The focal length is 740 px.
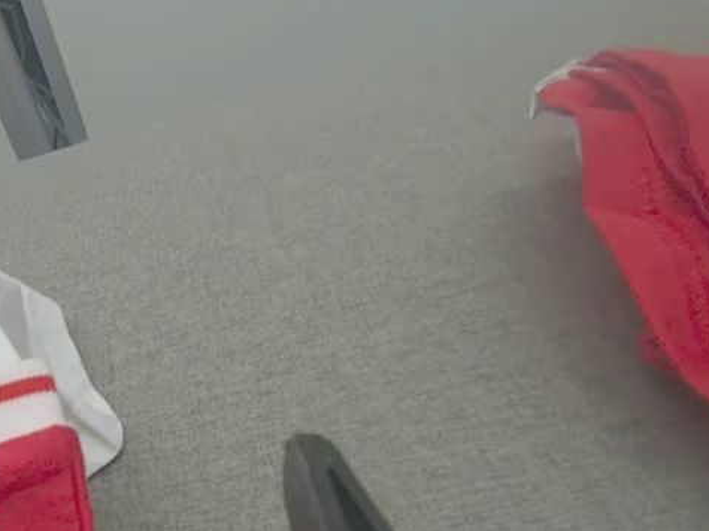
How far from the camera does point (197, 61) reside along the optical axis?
676mm

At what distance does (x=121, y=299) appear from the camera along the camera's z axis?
0.789 ft

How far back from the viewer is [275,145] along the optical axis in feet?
1.092

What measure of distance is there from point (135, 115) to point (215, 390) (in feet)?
1.760

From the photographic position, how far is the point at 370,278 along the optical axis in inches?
9.45

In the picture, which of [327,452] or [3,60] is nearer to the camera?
[327,452]

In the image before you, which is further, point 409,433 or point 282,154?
point 282,154

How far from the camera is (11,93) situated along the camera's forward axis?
0.631 m

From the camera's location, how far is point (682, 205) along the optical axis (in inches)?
7.87

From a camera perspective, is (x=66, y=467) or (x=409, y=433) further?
(x=409, y=433)

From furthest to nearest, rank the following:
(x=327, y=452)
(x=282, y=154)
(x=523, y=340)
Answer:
(x=282, y=154) > (x=523, y=340) > (x=327, y=452)

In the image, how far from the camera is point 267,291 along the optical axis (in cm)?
23.8

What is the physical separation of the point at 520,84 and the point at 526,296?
15.1 centimetres

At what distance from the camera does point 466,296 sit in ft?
0.752

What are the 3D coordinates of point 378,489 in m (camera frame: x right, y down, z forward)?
(0.006, 0.051, 0.171)

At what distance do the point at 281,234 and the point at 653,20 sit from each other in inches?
8.97

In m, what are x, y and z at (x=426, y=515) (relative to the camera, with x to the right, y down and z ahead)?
(0.016, 0.054, 0.165)

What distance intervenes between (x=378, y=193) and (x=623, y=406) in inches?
4.87

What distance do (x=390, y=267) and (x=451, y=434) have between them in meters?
0.073

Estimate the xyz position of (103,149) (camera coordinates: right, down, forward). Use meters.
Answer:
(-0.121, -0.059, 0.356)

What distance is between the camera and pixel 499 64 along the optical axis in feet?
1.232

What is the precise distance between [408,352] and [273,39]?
535 millimetres

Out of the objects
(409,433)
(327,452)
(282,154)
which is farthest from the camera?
(282,154)
